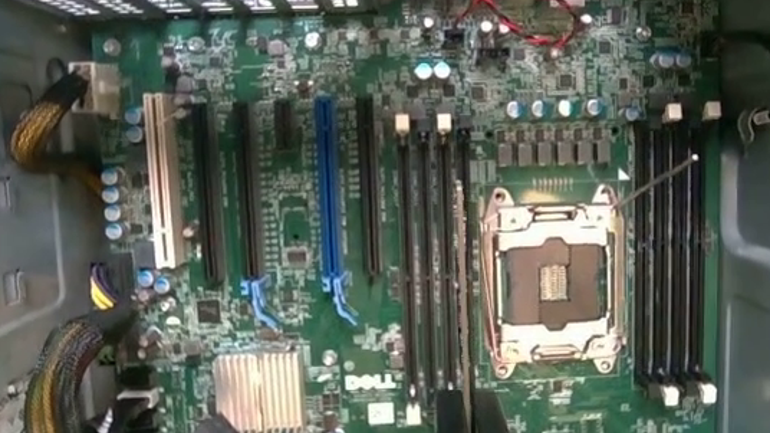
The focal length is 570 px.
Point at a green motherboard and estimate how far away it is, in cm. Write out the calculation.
Location: (338, 281)
Edge pixels: (137, 269), (717, 225)
Apparent span = sqrt((717 - 137)**2 + (269 - 225)**2) = 582 px
True span ~ 30.9 cm
Depth = focal length * true span / apparent span = 570 * 30.9 / 582 = 30.3 cm
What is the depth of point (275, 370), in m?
0.296
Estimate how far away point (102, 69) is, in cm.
26.7
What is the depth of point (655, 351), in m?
0.304
